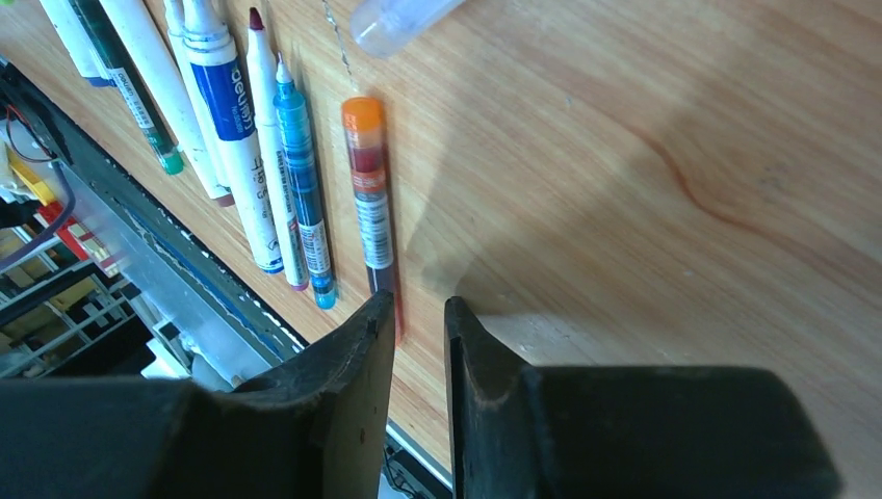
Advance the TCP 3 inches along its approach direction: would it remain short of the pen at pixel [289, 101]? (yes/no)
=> no
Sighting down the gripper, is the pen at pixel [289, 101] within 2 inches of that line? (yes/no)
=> no
